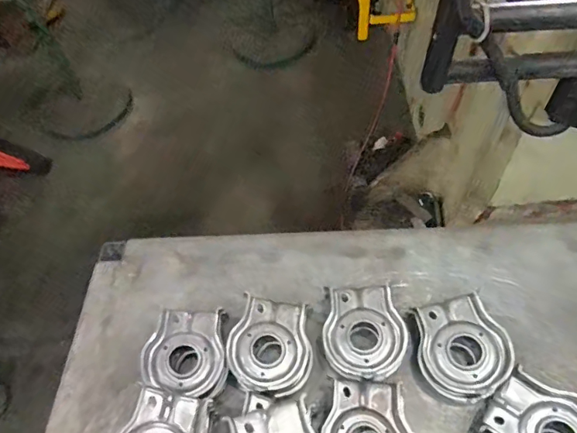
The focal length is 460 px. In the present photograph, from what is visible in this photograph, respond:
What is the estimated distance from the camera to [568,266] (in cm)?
64.8

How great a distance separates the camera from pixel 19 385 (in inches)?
58.33

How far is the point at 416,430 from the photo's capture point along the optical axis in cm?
55.5

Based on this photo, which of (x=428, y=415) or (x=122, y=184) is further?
(x=122, y=184)

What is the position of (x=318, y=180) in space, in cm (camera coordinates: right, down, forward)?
(12.6, -14.8, 191.8)

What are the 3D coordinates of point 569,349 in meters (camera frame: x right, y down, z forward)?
(0.362, 0.172, 0.587)

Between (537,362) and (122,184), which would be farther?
(122,184)

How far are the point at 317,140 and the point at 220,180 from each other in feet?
1.465

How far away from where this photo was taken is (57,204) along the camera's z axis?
188.1 cm

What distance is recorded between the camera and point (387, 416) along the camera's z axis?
543 millimetres

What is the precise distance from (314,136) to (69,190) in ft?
3.544

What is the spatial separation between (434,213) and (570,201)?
2.128 ft

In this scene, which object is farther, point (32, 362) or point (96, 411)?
point (32, 362)

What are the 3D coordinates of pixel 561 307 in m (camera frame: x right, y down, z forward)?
(0.369, 0.124, 0.619)

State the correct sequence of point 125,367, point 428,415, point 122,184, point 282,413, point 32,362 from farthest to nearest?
point 122,184 → point 32,362 → point 125,367 → point 428,415 → point 282,413

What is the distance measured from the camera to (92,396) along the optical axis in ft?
1.973

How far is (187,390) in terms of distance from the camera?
1.882 ft

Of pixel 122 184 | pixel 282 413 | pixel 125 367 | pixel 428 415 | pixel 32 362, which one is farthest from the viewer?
pixel 122 184

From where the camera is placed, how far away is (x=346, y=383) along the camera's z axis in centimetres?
55.8

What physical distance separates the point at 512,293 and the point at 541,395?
0.489ft

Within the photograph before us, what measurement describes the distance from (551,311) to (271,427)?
0.410 metres

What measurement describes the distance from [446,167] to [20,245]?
1.589 metres

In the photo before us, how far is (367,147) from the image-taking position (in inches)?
72.27
